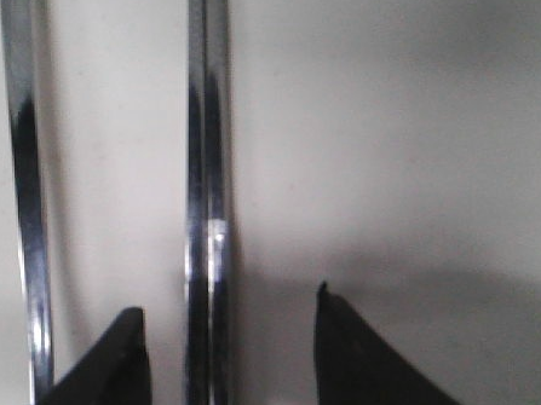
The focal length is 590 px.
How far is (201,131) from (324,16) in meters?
0.039

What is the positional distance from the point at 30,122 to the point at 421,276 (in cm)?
9.8

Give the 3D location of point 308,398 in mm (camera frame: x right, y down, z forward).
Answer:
(8, 45, 139)

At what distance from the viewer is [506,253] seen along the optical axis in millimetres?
136

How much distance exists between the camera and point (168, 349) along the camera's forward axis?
14.1 cm

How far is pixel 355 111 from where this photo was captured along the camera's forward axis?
0.452ft

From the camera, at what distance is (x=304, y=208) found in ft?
0.455

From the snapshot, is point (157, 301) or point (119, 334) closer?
point (119, 334)

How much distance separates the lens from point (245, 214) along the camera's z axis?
0.140 metres

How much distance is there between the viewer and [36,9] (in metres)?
0.142

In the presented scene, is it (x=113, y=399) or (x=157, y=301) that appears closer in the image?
(x=113, y=399)

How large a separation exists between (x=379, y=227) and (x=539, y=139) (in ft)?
0.127

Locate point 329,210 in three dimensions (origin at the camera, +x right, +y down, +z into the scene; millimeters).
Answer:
(14, 2, 138)

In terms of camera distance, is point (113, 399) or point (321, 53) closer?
point (113, 399)

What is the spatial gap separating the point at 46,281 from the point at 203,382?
1.78 inches

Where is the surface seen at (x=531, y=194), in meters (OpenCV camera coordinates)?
(0.056, -0.002, 0.136)

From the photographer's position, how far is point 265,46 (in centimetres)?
13.9

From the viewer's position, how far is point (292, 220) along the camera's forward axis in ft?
0.456

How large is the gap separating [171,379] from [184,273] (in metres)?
0.025

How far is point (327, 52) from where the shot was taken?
138 mm

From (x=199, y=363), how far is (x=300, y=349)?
24mm
